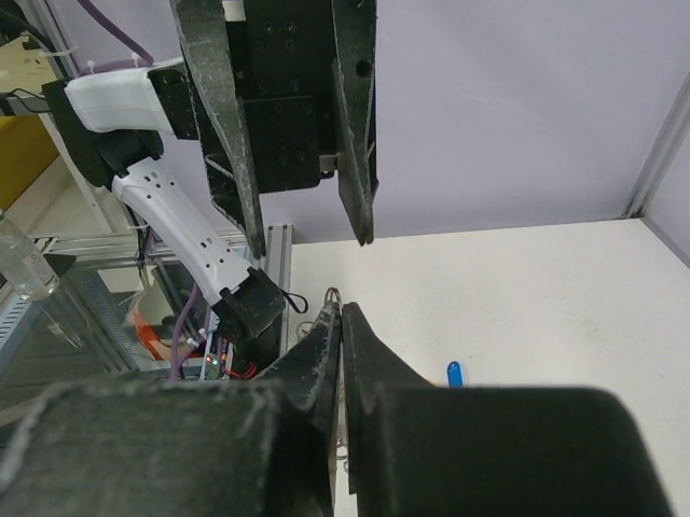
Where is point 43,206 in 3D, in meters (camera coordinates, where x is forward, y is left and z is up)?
(2.276, 1.661, 0.303)

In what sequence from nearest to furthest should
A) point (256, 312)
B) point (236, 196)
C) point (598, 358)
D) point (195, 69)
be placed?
point (195, 69) → point (236, 196) → point (256, 312) → point (598, 358)

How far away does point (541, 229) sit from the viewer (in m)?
0.82

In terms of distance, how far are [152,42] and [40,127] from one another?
98.00 inches

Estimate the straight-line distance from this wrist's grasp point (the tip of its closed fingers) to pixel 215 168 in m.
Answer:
0.11

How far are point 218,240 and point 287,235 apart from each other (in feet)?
1.03

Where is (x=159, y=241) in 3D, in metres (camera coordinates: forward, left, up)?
(0.855, 0.384, 0.040)

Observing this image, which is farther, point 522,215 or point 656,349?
point 522,215

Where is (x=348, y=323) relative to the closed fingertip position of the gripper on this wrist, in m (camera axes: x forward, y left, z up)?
(-0.030, -0.002, 0.000)

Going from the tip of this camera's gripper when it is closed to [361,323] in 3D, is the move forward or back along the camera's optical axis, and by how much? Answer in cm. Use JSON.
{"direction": "back", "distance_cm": 2.8}

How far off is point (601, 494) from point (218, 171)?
0.686 ft

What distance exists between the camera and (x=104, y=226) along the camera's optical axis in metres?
2.10

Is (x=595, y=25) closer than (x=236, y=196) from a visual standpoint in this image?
No

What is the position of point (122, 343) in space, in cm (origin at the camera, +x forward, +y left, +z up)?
(105.6, 56.8, -20.7)

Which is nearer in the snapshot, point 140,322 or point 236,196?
point 236,196

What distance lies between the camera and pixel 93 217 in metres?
2.17

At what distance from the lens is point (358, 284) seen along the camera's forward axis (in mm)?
732

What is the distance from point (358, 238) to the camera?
0.18 m

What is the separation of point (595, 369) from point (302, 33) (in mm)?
597

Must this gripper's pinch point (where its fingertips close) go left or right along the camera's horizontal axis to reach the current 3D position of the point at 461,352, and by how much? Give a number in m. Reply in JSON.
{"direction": "right", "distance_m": 0.171}

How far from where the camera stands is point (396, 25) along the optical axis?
62.7 cm

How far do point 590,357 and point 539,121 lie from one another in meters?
0.41

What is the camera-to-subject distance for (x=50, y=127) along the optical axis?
1693 mm

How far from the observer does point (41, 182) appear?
2.46 m

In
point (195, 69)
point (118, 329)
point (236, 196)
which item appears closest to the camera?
point (195, 69)

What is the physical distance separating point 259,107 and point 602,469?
21.2cm

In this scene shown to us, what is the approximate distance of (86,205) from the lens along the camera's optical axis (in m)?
2.25
